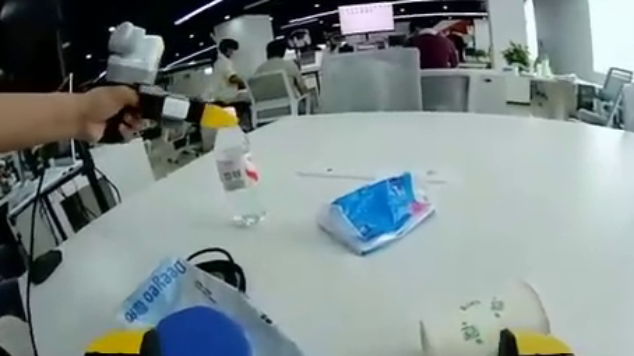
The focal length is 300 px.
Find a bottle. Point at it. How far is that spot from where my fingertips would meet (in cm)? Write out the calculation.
Where the fingertips would meet: pixel (344, 323), depth: about 12.8 cm
Bottle: pixel (239, 176), depth: about 42.9 cm
Forward = object depth - fingertip depth = 42.9 - 12.8 = 30.1 cm
Right of the fingertips: about -13.1 cm
Down from the fingertips: about -9.5 cm
Straight-line distance = sqrt(forward^2 + right^2 + down^2) = sqrt(30.1^2 + (-13.1)^2 + (-9.5)^2) = 34.2 cm
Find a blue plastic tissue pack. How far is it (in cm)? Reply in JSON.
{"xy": [376, 214], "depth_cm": 38.6}
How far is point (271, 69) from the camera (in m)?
2.647
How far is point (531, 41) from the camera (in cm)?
357.7
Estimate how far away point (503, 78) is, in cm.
233.4
